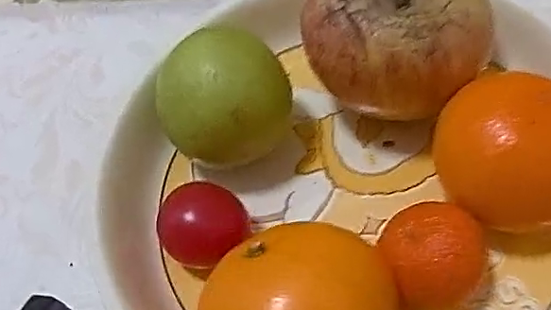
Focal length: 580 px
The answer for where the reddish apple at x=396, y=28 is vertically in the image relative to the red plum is up.
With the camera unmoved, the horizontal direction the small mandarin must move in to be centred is left.
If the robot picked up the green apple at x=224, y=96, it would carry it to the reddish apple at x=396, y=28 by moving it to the right in the frame.
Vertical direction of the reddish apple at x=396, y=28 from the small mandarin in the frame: up
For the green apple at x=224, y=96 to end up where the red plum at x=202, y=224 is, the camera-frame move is 0.6 centimetres left, 4.3 centimetres down and 0.7 centimetres back.
